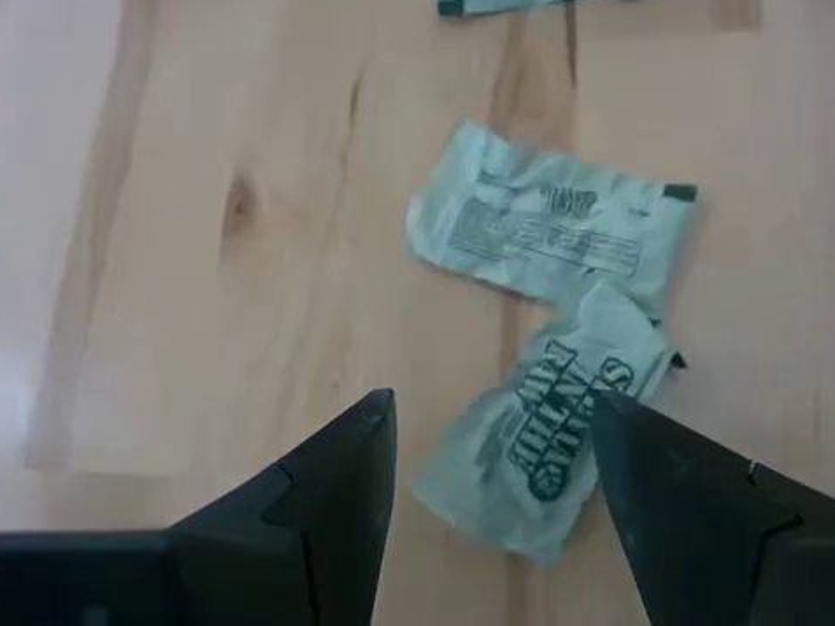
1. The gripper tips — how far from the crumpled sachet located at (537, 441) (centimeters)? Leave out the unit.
1.1
